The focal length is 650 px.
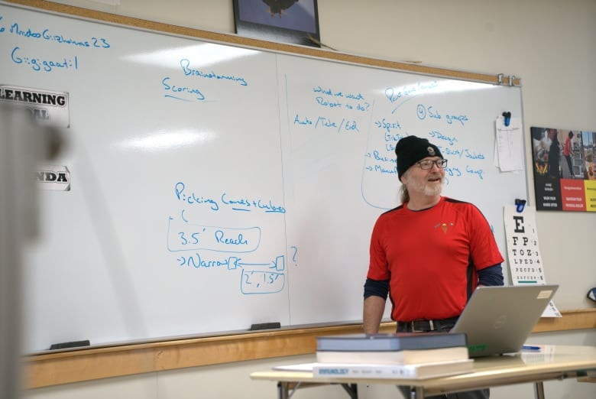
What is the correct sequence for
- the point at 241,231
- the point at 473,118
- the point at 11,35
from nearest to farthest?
the point at 11,35, the point at 241,231, the point at 473,118

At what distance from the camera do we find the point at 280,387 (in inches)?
66.6

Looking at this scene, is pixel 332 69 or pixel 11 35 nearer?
pixel 11 35

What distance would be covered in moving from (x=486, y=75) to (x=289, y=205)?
150cm

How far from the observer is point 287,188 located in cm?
277

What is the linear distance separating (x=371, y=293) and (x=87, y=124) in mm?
1293

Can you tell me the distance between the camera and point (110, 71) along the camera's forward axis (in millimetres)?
2391

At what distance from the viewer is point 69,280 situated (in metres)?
2.20

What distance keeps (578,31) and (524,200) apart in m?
1.28

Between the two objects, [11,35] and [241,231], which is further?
[241,231]

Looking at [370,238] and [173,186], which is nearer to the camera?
[173,186]

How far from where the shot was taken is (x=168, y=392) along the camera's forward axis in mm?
2350

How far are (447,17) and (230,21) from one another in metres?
1.35

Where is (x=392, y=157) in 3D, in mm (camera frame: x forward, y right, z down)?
(3121, 456, -205)

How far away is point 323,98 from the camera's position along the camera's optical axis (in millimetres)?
2945

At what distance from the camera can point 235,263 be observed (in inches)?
102

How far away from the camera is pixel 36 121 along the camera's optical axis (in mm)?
550

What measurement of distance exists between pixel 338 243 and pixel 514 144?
1314 millimetres

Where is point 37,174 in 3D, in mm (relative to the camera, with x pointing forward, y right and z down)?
(563, -227, -22)

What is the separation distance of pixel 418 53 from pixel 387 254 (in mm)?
1284

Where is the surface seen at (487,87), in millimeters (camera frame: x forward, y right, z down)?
(3543, 1041, -614)

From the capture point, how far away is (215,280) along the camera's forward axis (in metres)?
2.52

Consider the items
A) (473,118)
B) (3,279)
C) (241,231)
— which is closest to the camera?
(3,279)
